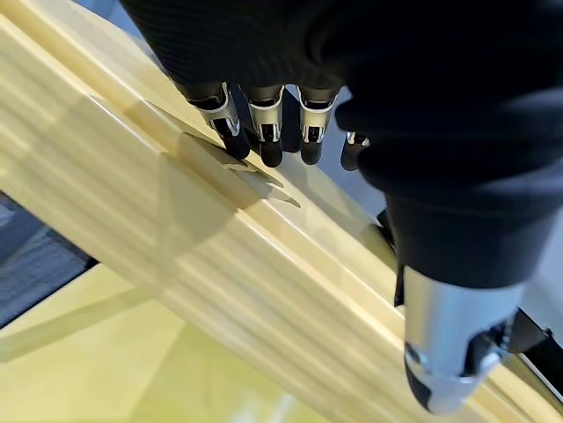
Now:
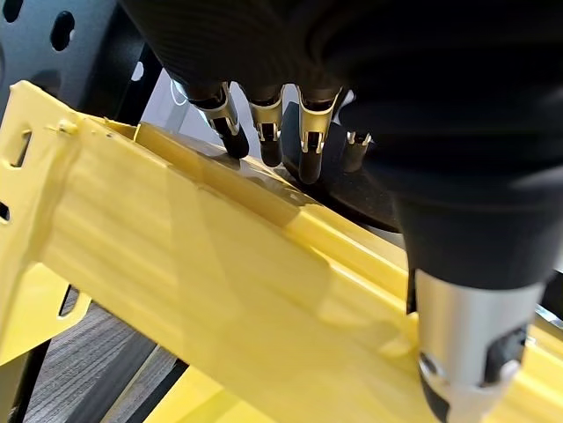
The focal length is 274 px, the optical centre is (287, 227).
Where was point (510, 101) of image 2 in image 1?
on the gripper
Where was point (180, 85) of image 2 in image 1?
on the gripper
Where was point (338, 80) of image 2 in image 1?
on the gripper
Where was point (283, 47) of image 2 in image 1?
on the gripper
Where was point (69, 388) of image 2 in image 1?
out of view
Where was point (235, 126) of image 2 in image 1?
on the gripper
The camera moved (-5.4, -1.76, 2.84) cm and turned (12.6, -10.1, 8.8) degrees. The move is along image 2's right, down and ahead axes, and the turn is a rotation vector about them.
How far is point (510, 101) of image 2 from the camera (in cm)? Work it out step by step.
In image 1: it moves with the camera, so can't triangulate
Depth: about 4.0 cm
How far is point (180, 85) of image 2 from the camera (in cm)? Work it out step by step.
In image 1: it moves with the camera, so can't triangulate
Depth: about 9.0 cm
